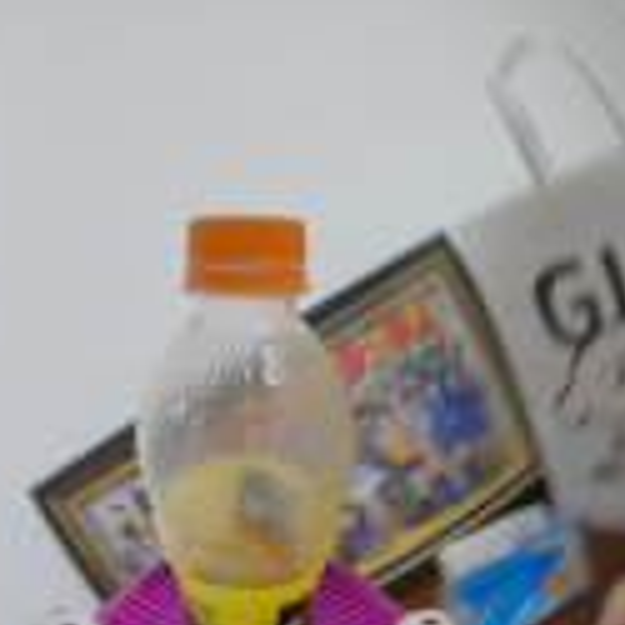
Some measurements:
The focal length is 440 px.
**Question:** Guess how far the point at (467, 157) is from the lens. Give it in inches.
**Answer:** 23.2 inches

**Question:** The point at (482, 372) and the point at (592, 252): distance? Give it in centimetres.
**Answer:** 24.6 centimetres

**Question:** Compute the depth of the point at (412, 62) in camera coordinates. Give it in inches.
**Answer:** 23.1 inches

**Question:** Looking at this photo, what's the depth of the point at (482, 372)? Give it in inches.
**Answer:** 20.1 inches

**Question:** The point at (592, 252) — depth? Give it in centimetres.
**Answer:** 29.9 centimetres

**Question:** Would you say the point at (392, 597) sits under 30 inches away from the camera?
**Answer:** yes

